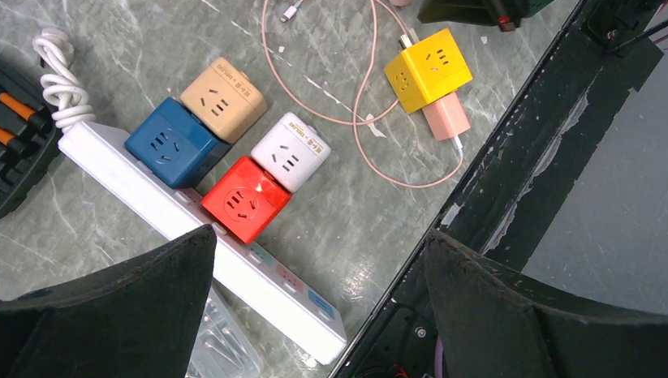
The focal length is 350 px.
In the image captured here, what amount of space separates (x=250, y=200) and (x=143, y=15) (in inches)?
9.36

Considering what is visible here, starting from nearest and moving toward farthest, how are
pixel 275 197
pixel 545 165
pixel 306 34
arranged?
pixel 275 197
pixel 306 34
pixel 545 165

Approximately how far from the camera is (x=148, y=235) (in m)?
0.365

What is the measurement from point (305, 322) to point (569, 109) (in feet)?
1.335

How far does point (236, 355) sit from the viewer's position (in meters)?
0.347

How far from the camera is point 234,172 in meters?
0.315

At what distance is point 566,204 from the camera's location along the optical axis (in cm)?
43.0

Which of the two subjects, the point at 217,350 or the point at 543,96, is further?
the point at 543,96

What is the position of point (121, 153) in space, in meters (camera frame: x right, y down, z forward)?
(-0.177, -0.029, 0.291)

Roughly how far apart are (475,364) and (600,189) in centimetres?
45.8

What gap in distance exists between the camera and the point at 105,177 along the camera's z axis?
11.25 inches

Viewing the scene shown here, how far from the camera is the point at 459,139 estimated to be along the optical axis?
41.5 centimetres

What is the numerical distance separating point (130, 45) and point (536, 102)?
47.0cm

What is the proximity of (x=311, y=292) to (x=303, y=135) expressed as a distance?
0.164m

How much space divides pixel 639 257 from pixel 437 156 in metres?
0.300

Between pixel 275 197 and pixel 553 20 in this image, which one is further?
pixel 553 20

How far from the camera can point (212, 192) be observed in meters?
0.315

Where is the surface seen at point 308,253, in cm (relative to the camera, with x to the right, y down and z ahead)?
(-2.9, 7.2, 38.8)

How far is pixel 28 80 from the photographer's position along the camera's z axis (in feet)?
1.114

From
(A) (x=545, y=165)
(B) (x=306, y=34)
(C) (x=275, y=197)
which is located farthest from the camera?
(A) (x=545, y=165)

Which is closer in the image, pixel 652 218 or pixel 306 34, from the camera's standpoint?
pixel 306 34

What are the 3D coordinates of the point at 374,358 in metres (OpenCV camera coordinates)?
(0.045, 0.190, 0.387)

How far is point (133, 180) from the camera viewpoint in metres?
0.289
